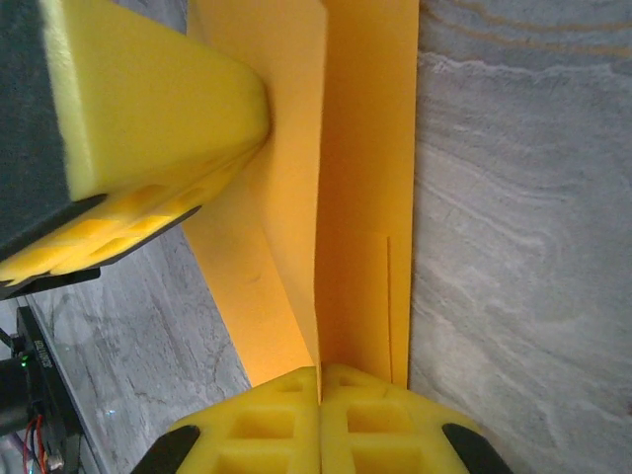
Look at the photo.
How much distance separates the camera from the spot at x=163, y=16, in millimeters? Just the number.
153
How far does the camera sit from the spot at x=229, y=337, in millimeters? Just the number.
131
how far away is the spot at x=497, y=175 from the camera in this shot
(Unit: millimeters) Just the number.
67
